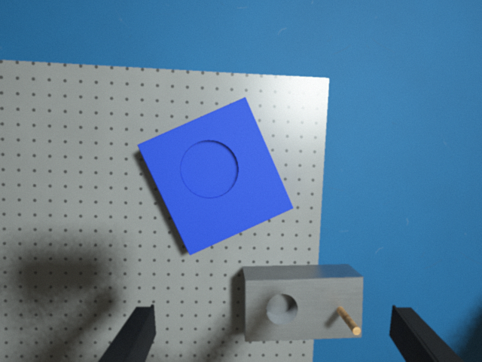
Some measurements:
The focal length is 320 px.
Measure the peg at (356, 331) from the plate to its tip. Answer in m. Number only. 0.027
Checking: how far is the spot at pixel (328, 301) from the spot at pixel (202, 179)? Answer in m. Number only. 0.123
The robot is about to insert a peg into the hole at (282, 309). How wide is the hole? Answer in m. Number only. 0.022
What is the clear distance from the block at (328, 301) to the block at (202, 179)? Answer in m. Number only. 0.030
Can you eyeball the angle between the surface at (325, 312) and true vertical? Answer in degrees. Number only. 90
